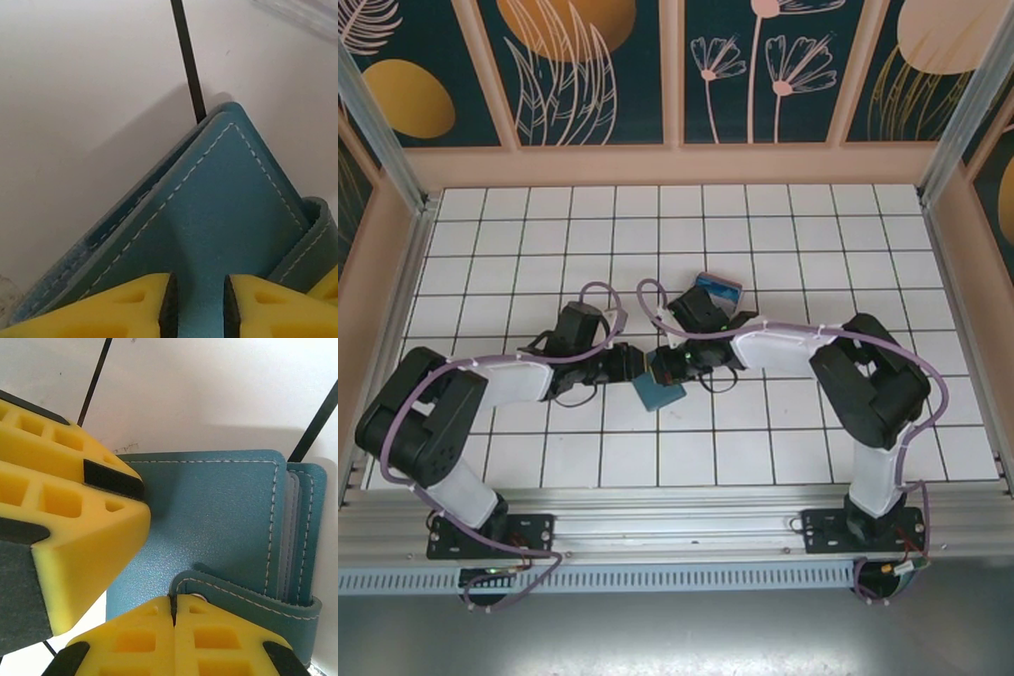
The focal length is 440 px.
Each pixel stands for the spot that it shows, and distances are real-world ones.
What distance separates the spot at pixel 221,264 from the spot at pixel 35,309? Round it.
about 0.04 m
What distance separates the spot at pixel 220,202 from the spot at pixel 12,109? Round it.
about 0.05 m
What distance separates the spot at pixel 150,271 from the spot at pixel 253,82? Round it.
about 0.07 m
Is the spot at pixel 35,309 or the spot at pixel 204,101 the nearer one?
the spot at pixel 35,309
